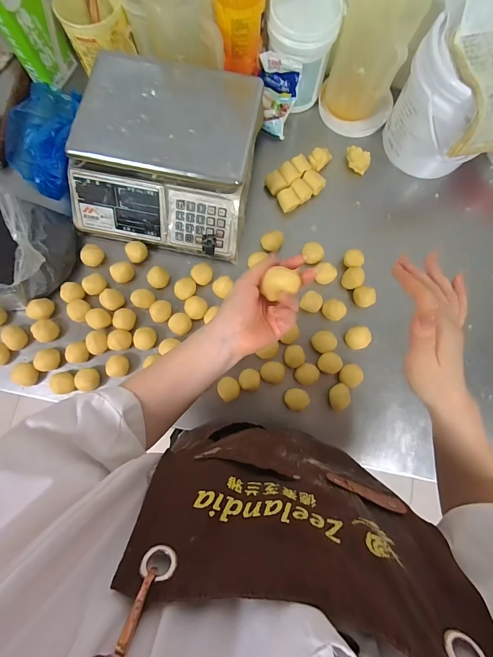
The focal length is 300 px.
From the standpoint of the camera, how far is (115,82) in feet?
1.81

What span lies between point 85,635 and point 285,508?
0.438 feet

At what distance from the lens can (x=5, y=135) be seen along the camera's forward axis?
65.2 centimetres

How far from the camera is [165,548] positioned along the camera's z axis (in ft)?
0.63

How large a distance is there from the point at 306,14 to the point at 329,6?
0.04 metres

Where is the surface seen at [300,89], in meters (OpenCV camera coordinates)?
(0.117, -0.514, 0.650)

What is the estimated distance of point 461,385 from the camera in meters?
0.31

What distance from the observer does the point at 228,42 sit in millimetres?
562

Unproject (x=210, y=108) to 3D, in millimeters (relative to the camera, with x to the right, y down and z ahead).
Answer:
(-65, -403, 552)

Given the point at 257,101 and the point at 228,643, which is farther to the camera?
the point at 257,101

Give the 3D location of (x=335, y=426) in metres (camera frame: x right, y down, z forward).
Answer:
(0.173, 0.191, 0.587)

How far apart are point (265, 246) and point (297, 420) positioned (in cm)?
35.6

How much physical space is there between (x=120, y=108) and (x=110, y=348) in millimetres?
436

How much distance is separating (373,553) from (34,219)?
730 mm

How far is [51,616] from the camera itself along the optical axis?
0.16 m

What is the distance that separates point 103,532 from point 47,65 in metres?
0.88

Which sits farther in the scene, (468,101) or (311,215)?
(311,215)

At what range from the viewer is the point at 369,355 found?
591mm

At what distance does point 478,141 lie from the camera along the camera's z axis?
0.52 m

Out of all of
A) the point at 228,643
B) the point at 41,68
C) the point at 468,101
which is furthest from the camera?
the point at 41,68

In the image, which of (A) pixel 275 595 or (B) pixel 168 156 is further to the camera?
(B) pixel 168 156

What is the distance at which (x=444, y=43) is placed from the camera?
497 millimetres

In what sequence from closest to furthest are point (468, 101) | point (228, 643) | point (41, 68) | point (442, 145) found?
point (228, 643) < point (468, 101) < point (442, 145) < point (41, 68)
